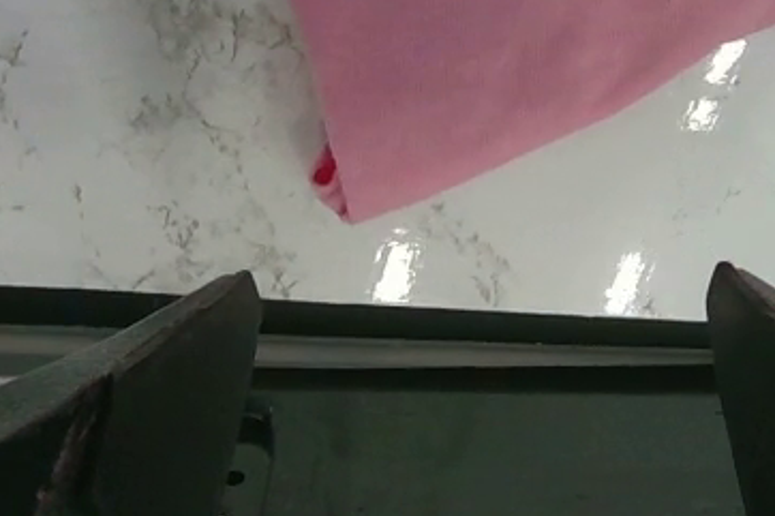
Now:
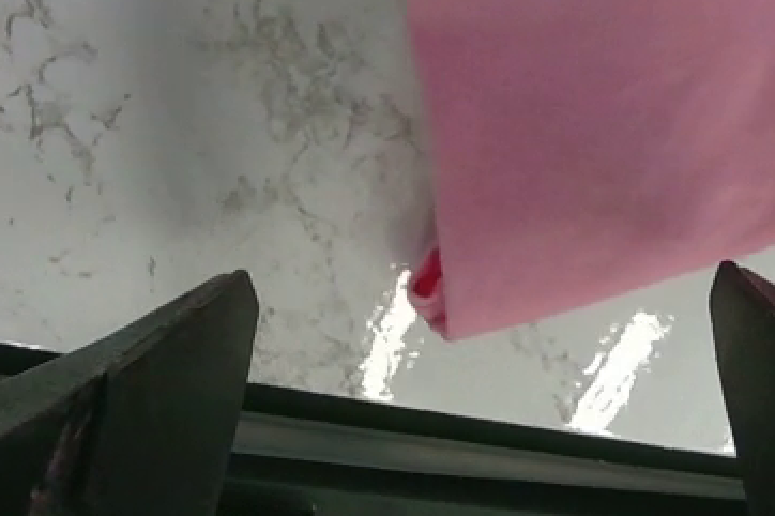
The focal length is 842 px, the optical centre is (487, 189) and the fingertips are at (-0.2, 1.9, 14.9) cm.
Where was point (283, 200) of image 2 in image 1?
[186, 115]
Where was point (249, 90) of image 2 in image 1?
[136, 14]
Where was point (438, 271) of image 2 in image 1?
[332, 160]
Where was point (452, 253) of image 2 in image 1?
[341, 141]
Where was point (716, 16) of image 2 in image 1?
out of view
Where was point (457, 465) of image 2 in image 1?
[401, 358]
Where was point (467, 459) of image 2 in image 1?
[410, 351]
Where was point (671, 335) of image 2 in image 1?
[564, 200]
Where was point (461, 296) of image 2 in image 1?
[355, 181]
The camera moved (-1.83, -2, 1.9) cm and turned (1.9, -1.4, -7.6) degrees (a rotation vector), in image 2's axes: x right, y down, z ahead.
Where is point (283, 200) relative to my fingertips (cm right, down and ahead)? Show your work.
Match in image 1: (186, 115)
Lens distortion: small
Corrected for the turn = (186, 115) rotated by (-1.9, 1.4, 7.6) degrees = (220, 106)
Parallax in y = 106 - 200 = -94 px
Pixels from centre = 106 - 189 = -83 px
Depth = (focal length · move down - pixels from centre · move ahead) / parallax = (842 · (-2) - (-83) · 1.9) / (-94) = (-1684 - (-157.7)) / (-94) = -1526.3 / (-94) = 16.2 cm
Right of the camera = (x - centre x) · depth / focal length = (283 - 487) · 16.2 / 842 = -3.9 cm
Down from the camera = (y - centre y) · depth / focal length = (200 - 189) · 16.2 / 842 = 0.2 cm
From the fingertips = (right, down, depth) - fingertips = (-3.9, 0.2, 16.2) - (-0.2, 1.9, 14.9) = (-3.7, -1.7, 1.3) cm
Would the fingertips close on that exact spot? no
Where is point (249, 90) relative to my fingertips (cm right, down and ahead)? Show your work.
Match in image 1: (136, 14)
Lens distortion: small
Corrected for the turn = (136, 14) rotated by (-1.9, 1.4, 7.6) degrees = (186, 2)
Parallax in y = 2 - 90 = -88 px
Pixels from centre = 2 - 189 = -187 px
Depth = (focal length · move down - pixels from centre · move ahead) / parallax = (842 · (-2) - (-187) · 1.9) / (-88) = (-1684 - (-355.3)) / (-88) = -1328.7 / (-88) = 15.1 cm
Right of the camera = (x - centre x) · depth / focal length = (249 - 487) · 15.1 / 842 = -4.3 cm
Down from the camera = (y - centre y) · depth / focal length = (90 - 189) · 15.1 / 842 = -1.8 cm
From the fingertips = (right, down, depth) - fingertips = (-4.3, -1.8, 15.1) - (-0.2, 1.9, 14.9) = (-4.1, -3.7, 0.2) cm
Would the fingertips close on that exact spot? no
